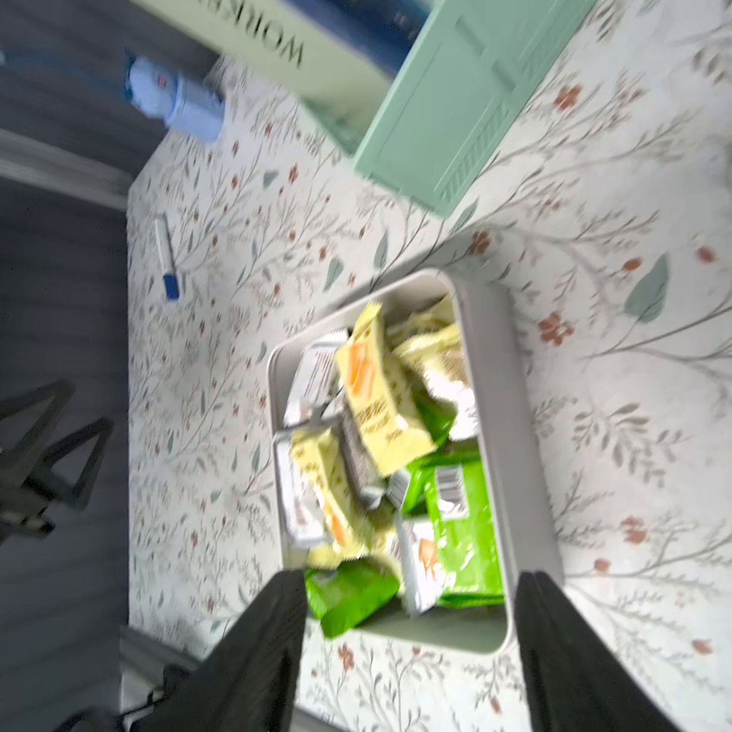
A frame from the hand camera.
Getting the box at 519,494 to the green packet at 348,590 means moving it which way on screen, right or left? -> left
Given the box at 519,494, is the larger yellow packet at 393,430 left or right of it in the image? -> left
From the green packet at 348,590, is the larger yellow packet at 393,430 down or up in the frame? -> up
